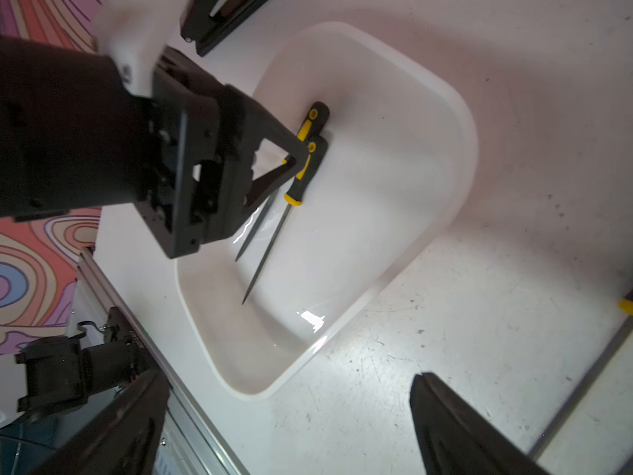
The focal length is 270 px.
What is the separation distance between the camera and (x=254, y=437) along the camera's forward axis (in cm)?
27.7

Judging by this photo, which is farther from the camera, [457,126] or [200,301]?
[200,301]

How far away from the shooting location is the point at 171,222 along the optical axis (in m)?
0.113

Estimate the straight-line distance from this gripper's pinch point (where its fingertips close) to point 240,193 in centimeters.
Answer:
8.5

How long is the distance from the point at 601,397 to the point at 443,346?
2.92 inches

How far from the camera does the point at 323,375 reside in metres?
0.240

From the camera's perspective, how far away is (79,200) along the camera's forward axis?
0.321ft

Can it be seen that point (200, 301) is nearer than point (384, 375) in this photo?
No

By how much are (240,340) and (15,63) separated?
22.6cm

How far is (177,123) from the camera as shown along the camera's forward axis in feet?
0.301

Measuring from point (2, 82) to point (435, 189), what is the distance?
0.221 meters

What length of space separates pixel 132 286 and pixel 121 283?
0.041 metres

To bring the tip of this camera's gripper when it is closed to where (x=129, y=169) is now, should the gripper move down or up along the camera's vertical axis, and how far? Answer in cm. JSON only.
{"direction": "up", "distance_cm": 7.7}

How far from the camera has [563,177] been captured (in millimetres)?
167

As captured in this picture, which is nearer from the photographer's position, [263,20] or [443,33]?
[443,33]

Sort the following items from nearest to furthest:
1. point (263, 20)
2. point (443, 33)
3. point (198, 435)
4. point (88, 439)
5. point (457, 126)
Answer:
1. point (88, 439)
2. point (457, 126)
3. point (443, 33)
4. point (263, 20)
5. point (198, 435)

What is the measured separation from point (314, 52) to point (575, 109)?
17.1 cm

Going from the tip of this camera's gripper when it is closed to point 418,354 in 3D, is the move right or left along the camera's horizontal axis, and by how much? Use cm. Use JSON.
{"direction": "right", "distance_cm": 8.1}

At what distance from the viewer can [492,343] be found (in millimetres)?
180

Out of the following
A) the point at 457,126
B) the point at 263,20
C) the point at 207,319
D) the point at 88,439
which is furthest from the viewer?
the point at 263,20

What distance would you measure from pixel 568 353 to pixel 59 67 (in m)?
0.269

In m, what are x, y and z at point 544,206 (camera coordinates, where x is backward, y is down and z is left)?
(-0.171, -0.017, -0.135)

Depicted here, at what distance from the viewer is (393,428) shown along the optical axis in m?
0.207

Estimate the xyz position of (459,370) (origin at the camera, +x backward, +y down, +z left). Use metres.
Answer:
(-0.188, 0.083, -0.095)

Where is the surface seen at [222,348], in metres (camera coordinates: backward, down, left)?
(-0.232, 0.093, 0.085)

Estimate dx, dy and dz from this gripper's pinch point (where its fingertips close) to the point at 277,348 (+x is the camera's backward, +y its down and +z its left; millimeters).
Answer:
(-160, 50, 31)

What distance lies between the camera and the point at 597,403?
6.16 inches
